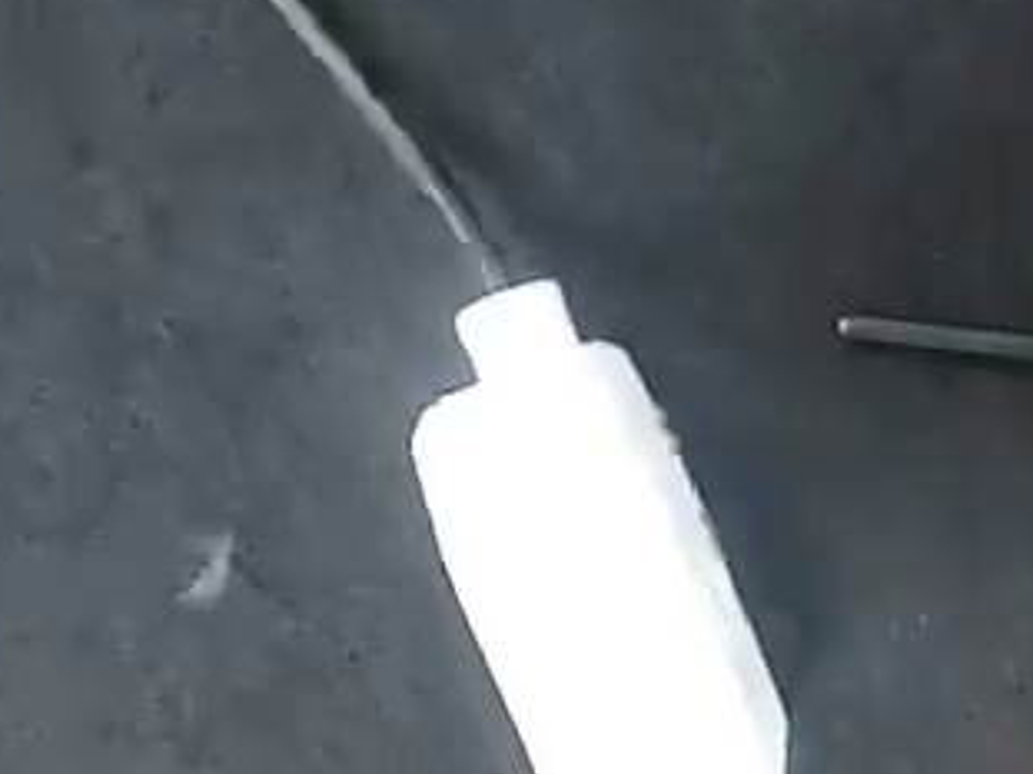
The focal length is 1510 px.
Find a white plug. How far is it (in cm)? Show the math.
Location: (589, 619)
Endpoints: (469, 628), (708, 529)
Span in pixels = sqrt((708 - 469)^2 + (628 - 529)^2) = 259 px
True span ≈ 2.4 cm
Depth = focal length * true span / span in pixels = 1510 * 2.4 / 259 = 14.0 cm
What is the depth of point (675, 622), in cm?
13.7
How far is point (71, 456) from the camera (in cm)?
16.4
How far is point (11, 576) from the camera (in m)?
0.17
